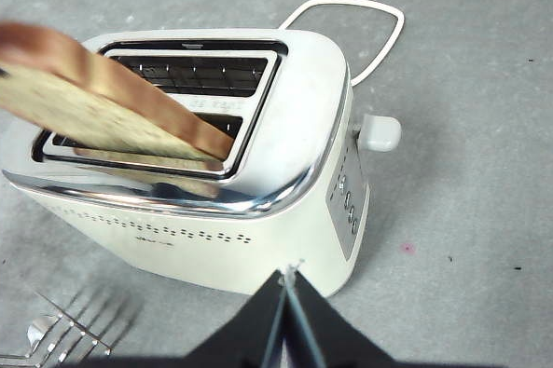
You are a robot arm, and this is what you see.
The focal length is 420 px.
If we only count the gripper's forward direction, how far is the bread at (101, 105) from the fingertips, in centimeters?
~8.9 centimeters
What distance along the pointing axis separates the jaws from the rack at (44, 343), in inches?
~9.3 inches
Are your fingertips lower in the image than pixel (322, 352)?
No
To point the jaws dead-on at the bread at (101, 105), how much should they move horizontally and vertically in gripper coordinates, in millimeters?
Left 91 millimeters, up 40 millimeters
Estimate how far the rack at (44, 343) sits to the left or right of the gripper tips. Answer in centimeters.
Left 25.7 centimeters
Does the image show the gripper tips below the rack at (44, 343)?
No
